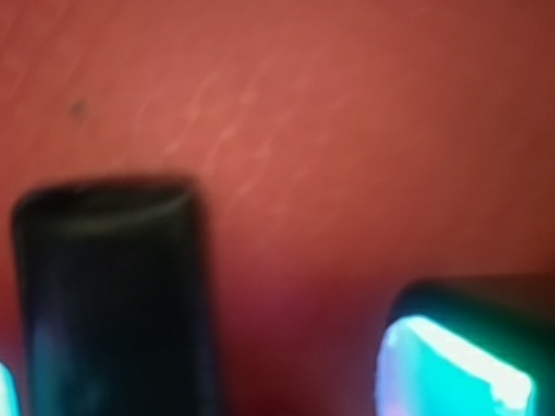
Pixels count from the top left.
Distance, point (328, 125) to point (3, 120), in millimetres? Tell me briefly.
Around 63mm, point to point.

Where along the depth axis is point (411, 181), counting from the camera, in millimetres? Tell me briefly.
About 101mm from the camera.

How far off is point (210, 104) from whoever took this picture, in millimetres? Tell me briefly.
Roughly 95mm.

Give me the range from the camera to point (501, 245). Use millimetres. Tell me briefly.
104mm from the camera.

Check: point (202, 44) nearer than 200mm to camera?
yes

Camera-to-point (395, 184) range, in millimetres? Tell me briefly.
101mm, roughly.

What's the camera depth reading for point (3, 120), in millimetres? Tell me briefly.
90mm.

